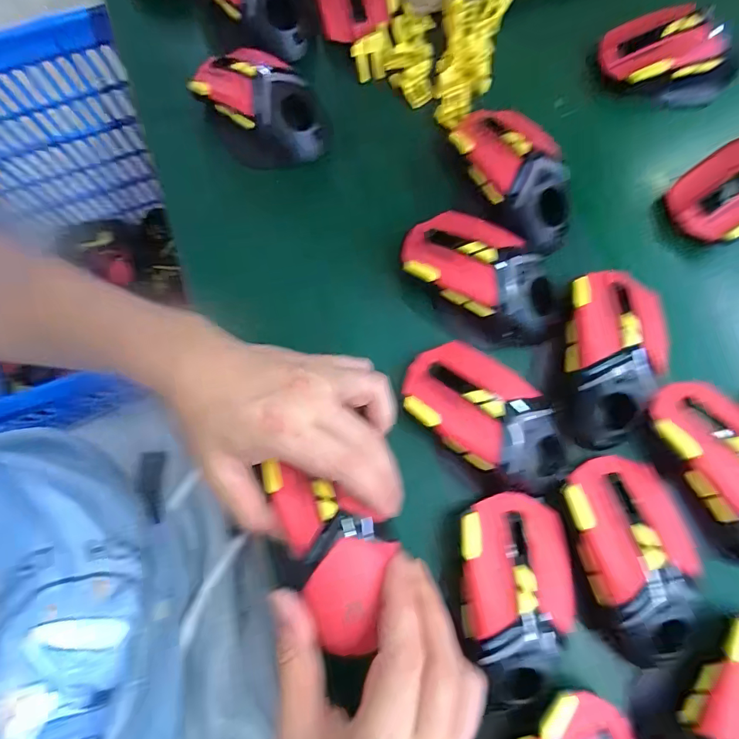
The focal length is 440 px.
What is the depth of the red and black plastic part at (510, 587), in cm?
25.9
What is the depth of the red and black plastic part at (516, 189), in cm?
32.5
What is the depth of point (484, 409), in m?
0.27
